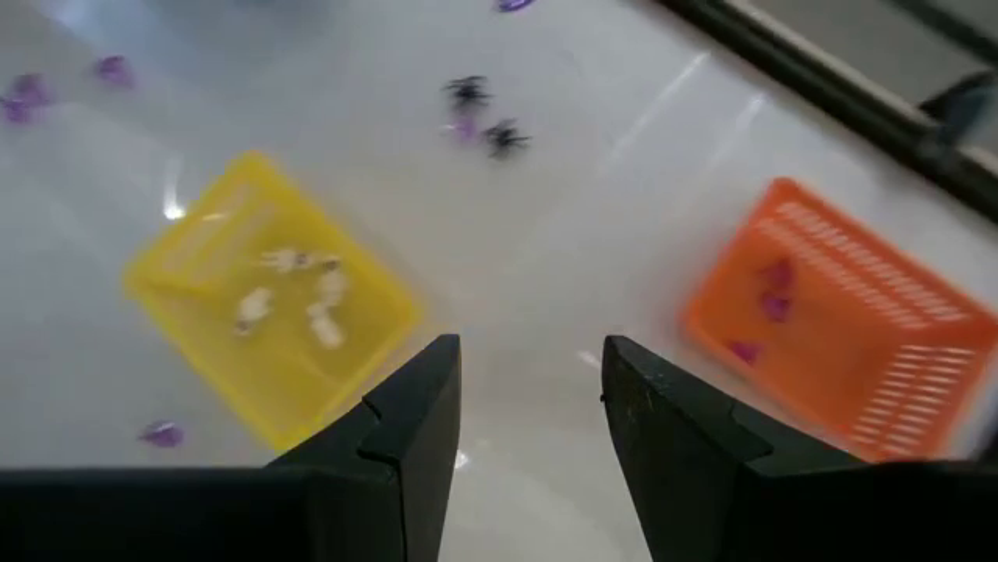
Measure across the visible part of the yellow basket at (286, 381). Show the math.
Actual span: about 11.3 cm
Edge pixels: (199, 372), (342, 230)
Apparent span = sqrt((342 - 199)^2 + (372 - 230)^2) = 202 px
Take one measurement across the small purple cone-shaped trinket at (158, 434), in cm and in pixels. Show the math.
Actual span: about 2.9 cm
Edge pixels: (141, 434), (183, 434)
Apparent span = 183 - 141 = 42 px
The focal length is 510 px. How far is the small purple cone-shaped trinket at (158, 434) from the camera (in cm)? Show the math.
Depth = focal length * actual span / apparent span = 510 * 2.9 / 42 = 35.2 cm
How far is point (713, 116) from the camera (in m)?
0.37
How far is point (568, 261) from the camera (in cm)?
34.9
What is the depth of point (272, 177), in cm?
31.4
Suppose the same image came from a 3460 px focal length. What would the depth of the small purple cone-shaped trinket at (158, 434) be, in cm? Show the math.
Depth = focal length * actual span / apparent span = 3460 * 2.9 / 42 = 238.9 cm
